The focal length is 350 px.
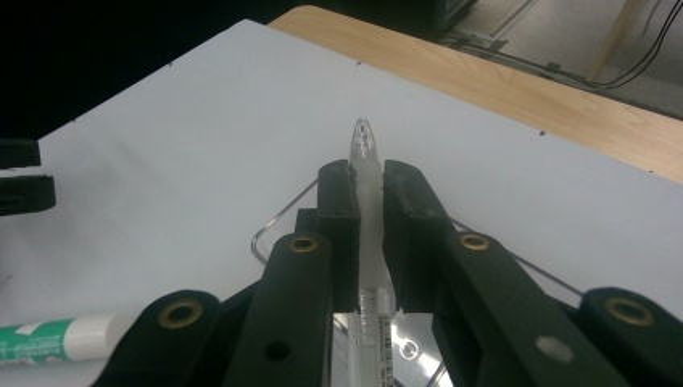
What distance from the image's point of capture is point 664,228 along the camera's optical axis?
0.236 meters

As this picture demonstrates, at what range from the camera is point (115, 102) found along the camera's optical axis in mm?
396

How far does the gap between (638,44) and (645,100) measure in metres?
0.353

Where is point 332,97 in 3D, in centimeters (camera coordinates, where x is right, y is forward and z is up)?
(-0.9, 35.8, 9.8)

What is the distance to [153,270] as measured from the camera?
25.7 centimetres

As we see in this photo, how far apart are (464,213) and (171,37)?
59.1cm

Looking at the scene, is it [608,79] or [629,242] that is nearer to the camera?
[629,242]

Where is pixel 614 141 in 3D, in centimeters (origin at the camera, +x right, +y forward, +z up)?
(24.5, 31.1, 4.7)

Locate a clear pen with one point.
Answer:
(366, 210)

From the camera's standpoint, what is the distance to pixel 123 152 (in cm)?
34.1

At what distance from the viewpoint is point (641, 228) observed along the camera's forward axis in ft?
0.780

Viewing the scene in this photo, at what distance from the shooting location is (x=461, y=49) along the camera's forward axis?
5.170 feet

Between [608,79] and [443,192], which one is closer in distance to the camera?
[443,192]

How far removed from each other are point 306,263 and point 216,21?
2.356 ft

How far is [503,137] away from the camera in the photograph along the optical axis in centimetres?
30.0

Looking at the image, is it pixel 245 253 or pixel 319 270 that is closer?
pixel 319 270

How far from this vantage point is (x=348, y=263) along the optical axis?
80 millimetres

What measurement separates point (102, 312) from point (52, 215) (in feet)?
0.396
